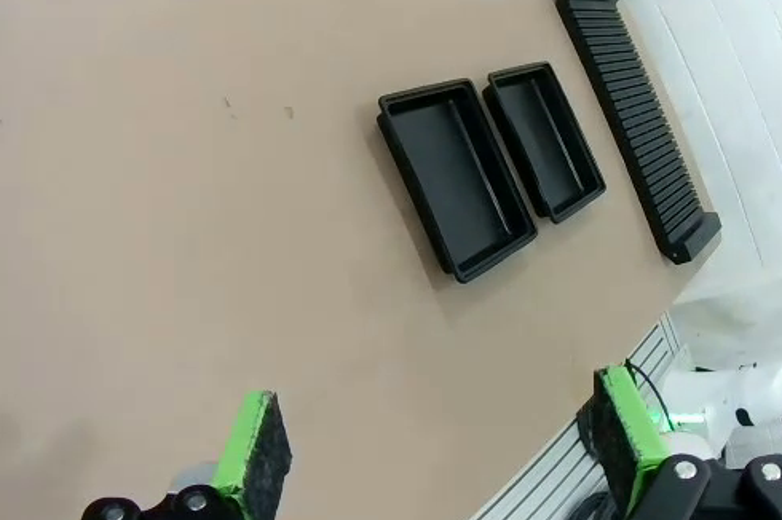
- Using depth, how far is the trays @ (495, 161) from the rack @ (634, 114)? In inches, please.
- ~15in
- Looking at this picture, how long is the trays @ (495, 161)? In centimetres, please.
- That's around 19cm.
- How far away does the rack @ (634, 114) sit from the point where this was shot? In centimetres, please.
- Roughly 88cm.
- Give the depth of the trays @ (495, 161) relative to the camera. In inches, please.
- The camera is 24in from the trays @ (495, 161).
